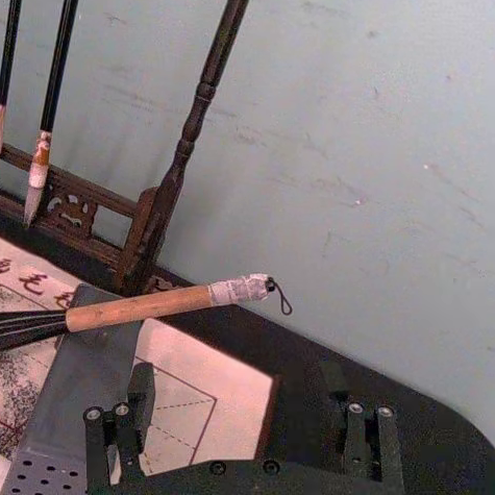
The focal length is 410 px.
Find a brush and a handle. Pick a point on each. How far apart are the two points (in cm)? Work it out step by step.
Brush: at (40, 161), depth ~ 30.5 cm
Handle: at (251, 287), depth ~ 22.3 cm
Offset across the image ~ 17.4 cm
Depth offset = 30.5 - 22.3 = 8.2 cm
Distance = sqrt(offset across the image**2 + depth offset**2) = sqrt(17.4**2 + 8.2**2) = 19.2 cm
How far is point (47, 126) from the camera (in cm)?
29.7
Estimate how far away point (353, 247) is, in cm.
40.0
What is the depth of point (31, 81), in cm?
43.5
